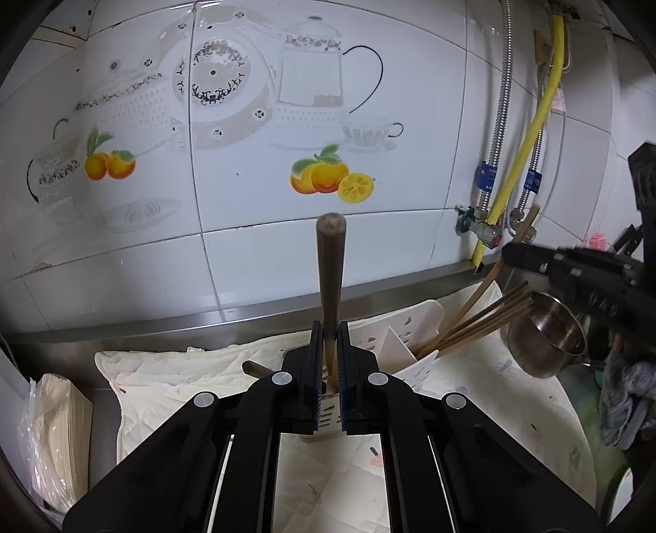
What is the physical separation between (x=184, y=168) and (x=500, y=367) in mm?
553

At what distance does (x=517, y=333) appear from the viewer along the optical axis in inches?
14.36

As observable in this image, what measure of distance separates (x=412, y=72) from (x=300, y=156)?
170 millimetres

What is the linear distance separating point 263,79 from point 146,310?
0.30 m

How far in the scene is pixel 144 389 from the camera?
0.838 feet

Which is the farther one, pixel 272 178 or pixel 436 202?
pixel 436 202

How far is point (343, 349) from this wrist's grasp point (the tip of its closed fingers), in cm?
3.1

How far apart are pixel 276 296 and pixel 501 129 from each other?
1.289 feet

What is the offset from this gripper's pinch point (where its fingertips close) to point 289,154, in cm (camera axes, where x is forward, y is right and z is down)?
(10.4, -4.1, -14.5)

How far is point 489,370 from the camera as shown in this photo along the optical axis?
1.158ft

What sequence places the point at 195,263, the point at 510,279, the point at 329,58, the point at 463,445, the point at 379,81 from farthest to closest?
the point at 510,279
the point at 195,263
the point at 379,81
the point at 329,58
the point at 463,445

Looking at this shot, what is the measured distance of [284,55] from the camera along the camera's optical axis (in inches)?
6.84

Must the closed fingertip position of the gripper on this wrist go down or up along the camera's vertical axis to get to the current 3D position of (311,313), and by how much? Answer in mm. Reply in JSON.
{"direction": "down", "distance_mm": 30}

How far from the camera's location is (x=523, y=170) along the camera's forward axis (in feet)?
1.11

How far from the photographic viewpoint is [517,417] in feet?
0.87

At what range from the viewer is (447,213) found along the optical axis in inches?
14.11

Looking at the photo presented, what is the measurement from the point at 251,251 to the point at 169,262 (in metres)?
0.10

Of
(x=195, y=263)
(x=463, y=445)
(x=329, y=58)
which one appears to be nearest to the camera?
(x=463, y=445)

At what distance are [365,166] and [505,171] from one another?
0.946 ft

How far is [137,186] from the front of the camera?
0.617 feet

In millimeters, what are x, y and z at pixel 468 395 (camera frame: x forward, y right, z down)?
(317, 219, 207)

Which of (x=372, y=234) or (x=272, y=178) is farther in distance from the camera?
(x=372, y=234)

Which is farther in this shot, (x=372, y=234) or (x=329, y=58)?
(x=372, y=234)

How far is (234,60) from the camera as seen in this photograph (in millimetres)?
161

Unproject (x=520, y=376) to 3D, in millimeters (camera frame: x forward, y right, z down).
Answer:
(332, 348, 204)

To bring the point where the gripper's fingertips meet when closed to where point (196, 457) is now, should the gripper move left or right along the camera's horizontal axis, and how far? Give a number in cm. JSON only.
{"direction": "left", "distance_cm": 3.3}

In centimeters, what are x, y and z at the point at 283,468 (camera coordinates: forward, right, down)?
(22.9, -5.7, 24.8)
